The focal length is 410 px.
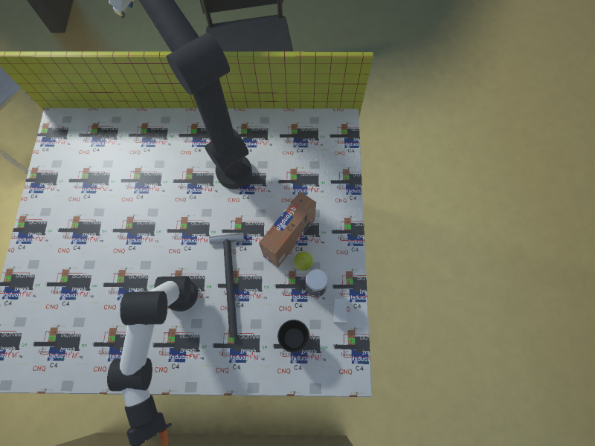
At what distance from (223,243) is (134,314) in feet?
1.424

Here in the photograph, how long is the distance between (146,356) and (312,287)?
18.63 inches

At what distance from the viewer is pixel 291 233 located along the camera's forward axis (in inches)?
46.95

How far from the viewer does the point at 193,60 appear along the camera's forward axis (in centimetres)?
86.8

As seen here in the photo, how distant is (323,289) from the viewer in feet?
3.927

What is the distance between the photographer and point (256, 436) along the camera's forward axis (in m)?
1.900

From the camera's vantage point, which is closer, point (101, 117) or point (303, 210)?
point (303, 210)

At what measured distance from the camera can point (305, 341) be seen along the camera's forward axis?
3.937 ft

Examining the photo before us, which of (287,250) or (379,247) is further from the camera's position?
(379,247)

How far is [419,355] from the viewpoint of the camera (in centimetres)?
207.3

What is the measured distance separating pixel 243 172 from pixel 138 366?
0.685 meters

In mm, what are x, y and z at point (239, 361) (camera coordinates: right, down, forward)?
(-172, 415, 1228)

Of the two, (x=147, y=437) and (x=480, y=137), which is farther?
(x=480, y=137)

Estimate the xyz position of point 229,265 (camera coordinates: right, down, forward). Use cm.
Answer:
(-21.6, 13.6, 130.2)

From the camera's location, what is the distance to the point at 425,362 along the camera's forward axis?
2.062 m

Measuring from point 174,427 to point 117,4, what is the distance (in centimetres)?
179.6

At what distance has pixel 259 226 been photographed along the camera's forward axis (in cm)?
137.1
